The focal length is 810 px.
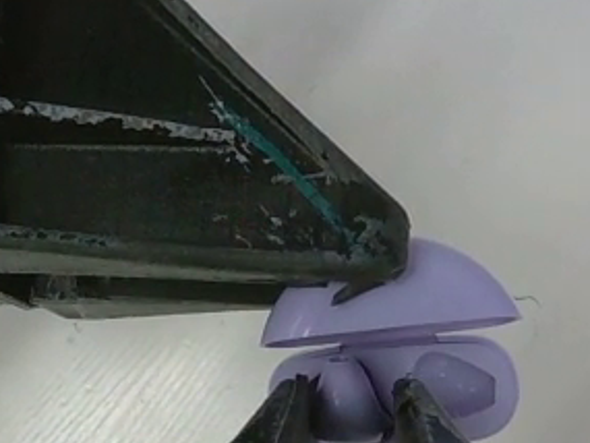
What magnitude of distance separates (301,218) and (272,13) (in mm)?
233

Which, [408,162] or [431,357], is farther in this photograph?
[408,162]

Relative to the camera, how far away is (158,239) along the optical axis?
13.3cm

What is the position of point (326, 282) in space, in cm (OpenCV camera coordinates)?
(0.5, 1.0, 13.7)

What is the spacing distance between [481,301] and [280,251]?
3.5 centimetres

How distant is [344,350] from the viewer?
0.147 meters

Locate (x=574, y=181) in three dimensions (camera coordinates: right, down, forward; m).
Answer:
(0.112, -0.016, 0.320)

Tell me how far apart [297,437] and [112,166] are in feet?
0.179

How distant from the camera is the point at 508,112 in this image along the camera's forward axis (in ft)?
1.081

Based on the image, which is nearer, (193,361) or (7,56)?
(7,56)

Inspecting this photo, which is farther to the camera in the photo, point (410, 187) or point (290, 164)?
point (410, 187)

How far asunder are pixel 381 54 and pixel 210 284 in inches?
8.22

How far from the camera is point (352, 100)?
33.7cm

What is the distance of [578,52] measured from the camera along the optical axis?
1.094ft

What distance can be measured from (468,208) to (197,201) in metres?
0.205

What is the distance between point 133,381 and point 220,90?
0.201 meters

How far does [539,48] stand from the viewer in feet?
1.100

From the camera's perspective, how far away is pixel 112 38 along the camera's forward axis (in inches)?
5.67

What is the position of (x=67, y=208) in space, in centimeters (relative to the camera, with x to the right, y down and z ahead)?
(-3.7, -0.2, 13.6)

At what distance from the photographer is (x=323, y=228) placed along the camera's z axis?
0.133 m

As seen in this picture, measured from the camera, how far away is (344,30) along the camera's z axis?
13.58 inches
